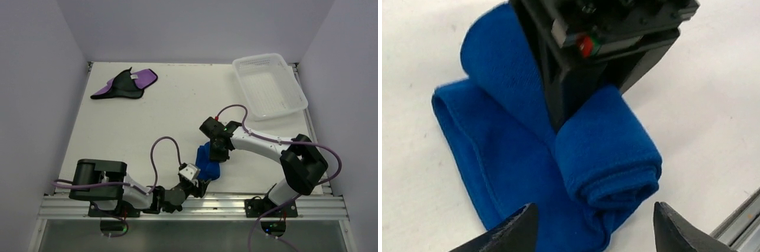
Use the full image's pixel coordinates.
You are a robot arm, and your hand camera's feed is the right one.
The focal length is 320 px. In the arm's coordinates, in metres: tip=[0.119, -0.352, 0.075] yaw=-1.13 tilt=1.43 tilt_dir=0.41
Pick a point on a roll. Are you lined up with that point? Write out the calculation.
Roll: at (608, 152)
Spot straight below the gripper: (581, 249)
Offset right in the picture ≈ 0.003 m
Offset up in the picture ≈ 0.030 m
Picture right, in the arm's axes = (cos(yaw), sin(yaw)) = (cos(-1.13), sin(-1.13)) = (0.427, -0.904)
Picture up, in the arm's axes = (-sin(yaw), cos(yaw)) = (0.904, 0.427)
Move = offset right × picture right + offset up × picture up = 0.003 × (0.427, -0.904) + 0.030 × (0.904, 0.427) = (0.028, 0.010) m
New position = tip + move = (0.119, -0.352) + (0.028, 0.010) = (0.147, -0.342) m
Distance to move = √(0.028² + 0.010²) = 0.030 m
Lined up (within 0.02 m)? 0.030 ≥ 0.02, so no
